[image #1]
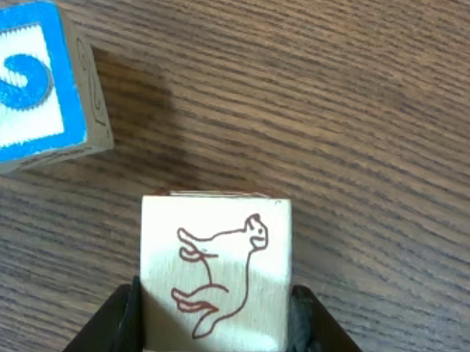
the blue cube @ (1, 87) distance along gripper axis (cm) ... 1.2
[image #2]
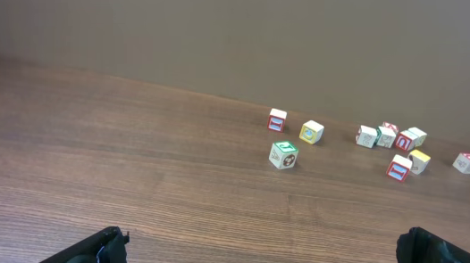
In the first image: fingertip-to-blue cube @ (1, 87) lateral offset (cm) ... left 4.1
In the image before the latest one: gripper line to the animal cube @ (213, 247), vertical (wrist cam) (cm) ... up 1.6
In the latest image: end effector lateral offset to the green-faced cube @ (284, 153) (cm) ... right 2.5
